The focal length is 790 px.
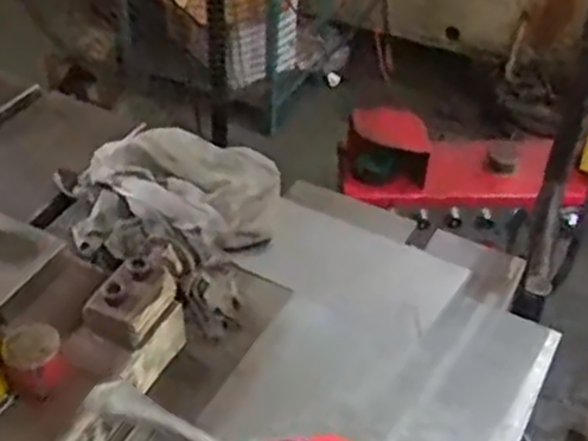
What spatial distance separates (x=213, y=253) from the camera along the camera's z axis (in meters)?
0.830

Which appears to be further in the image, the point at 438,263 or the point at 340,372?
the point at 438,263

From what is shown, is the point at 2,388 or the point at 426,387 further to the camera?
the point at 426,387

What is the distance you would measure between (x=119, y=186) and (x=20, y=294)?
0.272 metres

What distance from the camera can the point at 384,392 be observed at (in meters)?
0.732

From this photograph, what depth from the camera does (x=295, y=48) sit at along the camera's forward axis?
246.3cm

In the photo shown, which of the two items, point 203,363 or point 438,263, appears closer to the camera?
point 203,363

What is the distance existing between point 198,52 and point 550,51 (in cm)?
125.1

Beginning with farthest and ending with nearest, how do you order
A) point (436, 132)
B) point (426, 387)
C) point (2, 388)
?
point (436, 132) → point (426, 387) → point (2, 388)

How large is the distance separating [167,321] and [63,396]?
109 mm

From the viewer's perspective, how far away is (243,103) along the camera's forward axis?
9.261 ft

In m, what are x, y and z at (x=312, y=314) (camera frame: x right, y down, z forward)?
(0.019, 0.097, 0.817)

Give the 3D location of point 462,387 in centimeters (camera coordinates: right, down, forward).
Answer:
(15.9, 15.6, 73.8)

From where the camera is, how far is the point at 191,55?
2909 millimetres

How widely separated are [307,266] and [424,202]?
55.7cm

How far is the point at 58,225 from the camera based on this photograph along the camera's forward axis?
3.027 ft

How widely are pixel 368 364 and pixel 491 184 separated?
2.276ft

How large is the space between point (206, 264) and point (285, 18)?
62.11 inches

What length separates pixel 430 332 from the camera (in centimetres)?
79.7

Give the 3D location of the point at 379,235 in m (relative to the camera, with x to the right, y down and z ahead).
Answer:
(0.098, 0.017, 0.895)

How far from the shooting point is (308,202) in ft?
3.085

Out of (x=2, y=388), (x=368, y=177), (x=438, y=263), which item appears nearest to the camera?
(x=2, y=388)

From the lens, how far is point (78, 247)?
85.8cm
